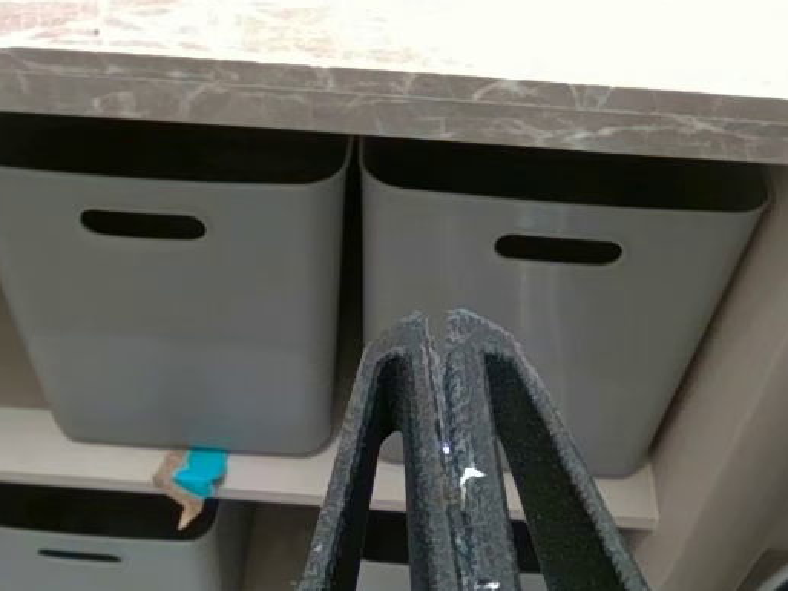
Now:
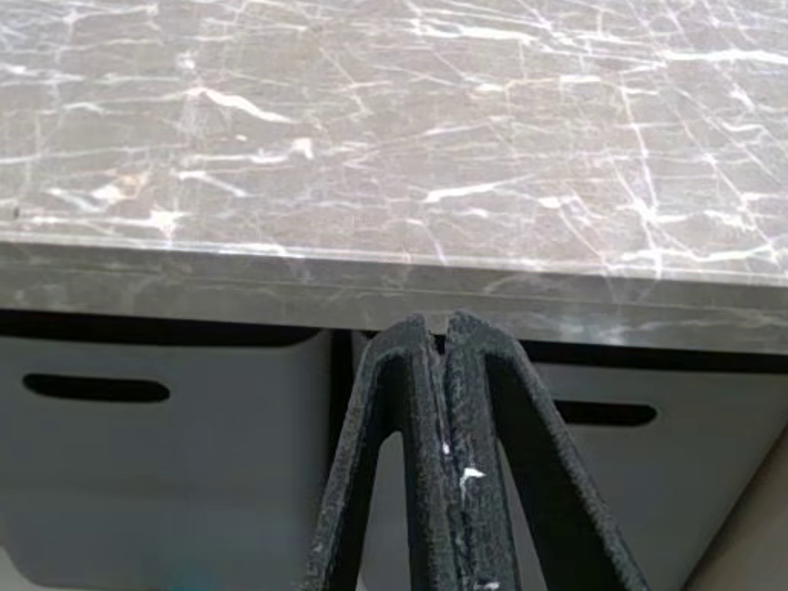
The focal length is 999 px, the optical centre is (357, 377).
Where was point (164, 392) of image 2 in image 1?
[201, 228]
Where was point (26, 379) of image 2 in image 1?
[83, 216]
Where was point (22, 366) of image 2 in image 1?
[80, 202]
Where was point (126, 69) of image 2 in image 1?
out of view
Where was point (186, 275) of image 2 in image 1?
[233, 83]
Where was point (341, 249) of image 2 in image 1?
[358, 59]
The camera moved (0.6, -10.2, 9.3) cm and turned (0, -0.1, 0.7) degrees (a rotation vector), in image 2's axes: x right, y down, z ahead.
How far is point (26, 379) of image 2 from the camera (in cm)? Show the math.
In image 1: (83, 216)
Lens distortion: small
Corrected for the turn = (83, 216) rotated by (0, 0.1, -0.7) degrees = (83, 219)
Parallax in y = 219 - 379 = -160 px
Pixels from centre = 219 - 377 = -158 px
Depth = (focal length × move down - pixels from centre × move ahead) / parallax = (999 × (-10.2) - (-158) × 9.3) / (-160) = (-10189.8 - (-1469.4)) / (-160) = -8720.4 / (-160) = 54.5 cm
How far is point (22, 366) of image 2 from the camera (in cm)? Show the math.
In image 1: (80, 202)
Lens distortion: small
Corrected for the turn = (80, 202) rotated by (0, 0.1, -0.7) degrees = (80, 205)
Parallax in y = 205 - 366 = -161 px
Pixels from centre = 205 - 377 = -172 px
Depth = (focal length × move down - pixels from centre × move ahead) / parallax = (999 × (-10.2) - (-172) × 9.3) / (-161) = (-10189.8 - (-1599.6)) / (-161) = -8590.2 / (-161) = 53.4 cm
